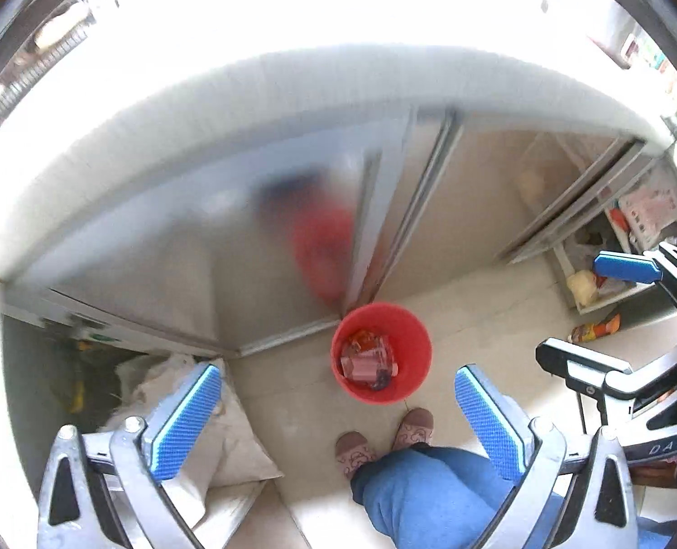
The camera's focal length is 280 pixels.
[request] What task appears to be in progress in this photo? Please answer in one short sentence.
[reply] The task appears to involve putting items into, or handling, a red bin on the floor.
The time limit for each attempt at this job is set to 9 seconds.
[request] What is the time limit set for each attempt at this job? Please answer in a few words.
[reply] 9 seconds
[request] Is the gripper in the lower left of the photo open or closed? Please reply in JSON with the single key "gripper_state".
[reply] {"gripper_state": "open"}
[request] Which one is less deep in the scene, pixel 298,510 or pixel 522,376? Reply in plain English.
[reply] Pixel 298,510 is nearer the lens.
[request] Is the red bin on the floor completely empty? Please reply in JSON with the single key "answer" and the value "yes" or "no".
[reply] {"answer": "no"}
[request] Estimate the real-world distance between pixel 536,314 and the red bin located at 416,342. Reply in plain English.
[reply] ~547 mm
